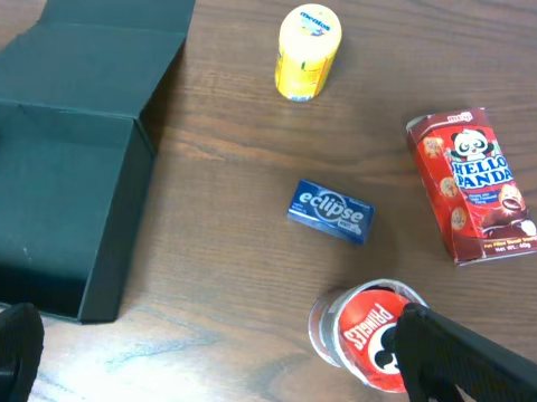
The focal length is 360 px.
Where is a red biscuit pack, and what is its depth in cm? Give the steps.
Position in the image: (487, 228)
Endpoints: (436, 114), (502, 257)
Size in pixels = sqrt((502 - 436)^2 + (257 - 114)^2) = 157 px
Physical size ≈ 14.1 cm
Distance from the camera = focal length * physical size / size in pixels = 360 * 14.1 / 157 = 32.3 cm
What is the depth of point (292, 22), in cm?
33.6
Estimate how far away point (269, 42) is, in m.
0.442
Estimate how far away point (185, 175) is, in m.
0.394
